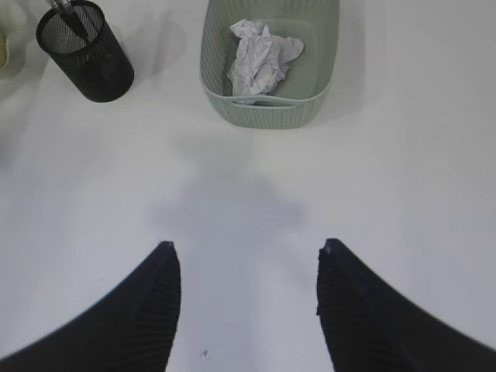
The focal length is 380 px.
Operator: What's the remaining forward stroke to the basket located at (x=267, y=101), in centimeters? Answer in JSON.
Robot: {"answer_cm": 33}
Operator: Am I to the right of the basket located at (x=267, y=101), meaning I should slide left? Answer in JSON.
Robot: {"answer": false}
